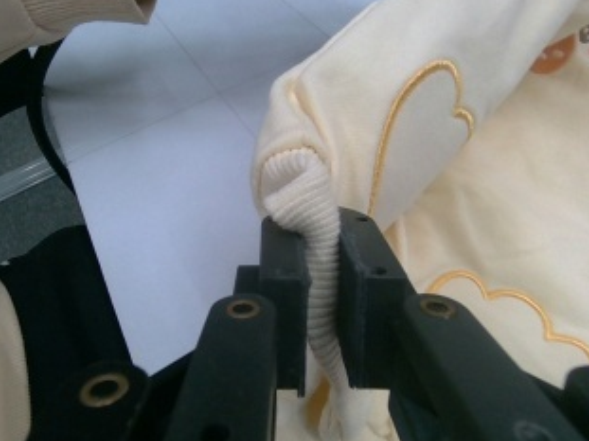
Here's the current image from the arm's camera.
Report the depth value at the surface at (321, 23). Measure in centimetres. Use a full sentence.
Answer:
The camera is separated from the surface at (321, 23) by 31.4 centimetres.
Report the depth value at the surface at (19, 264). Measure in centimetres. Use a full sentence.
Answer:
The camera is separated from the surface at (19, 264) by 30.7 centimetres.
Report the depth value at the surface at (571, 91). Measure in centimetres. Use a full sentence.
Answer:
The camera is separated from the surface at (571, 91) by 23.0 centimetres.
Report the depth value at the surface at (107, 309). Measure in centimetres. Use a full sentence.
Answer:
The camera is separated from the surface at (107, 309) by 26.2 centimetres.
Report the depth value at the surface at (506, 396). Measure in centimetres. Use a full sentence.
Answer:
The camera is separated from the surface at (506, 396) by 5.2 centimetres.
Report the depth value at the surface at (152, 103). Measure in centimetres. Use a full sentence.
Answer:
The camera is separated from the surface at (152, 103) by 27.7 centimetres.
depth of the surface at (211, 180)
Measure in centimetres. Use a full sentence.
Answer:
In camera coordinates, the surface at (211, 180) has a depth of 23.4 centimetres.
how far is the surface at (19, 264) from the surface at (152, 103) in real life
Measure in centimetres. Use a full sentence.
Answer:
Between the surface at (152, 103) and the surface at (19, 264), the distance is 16.5 centimetres.
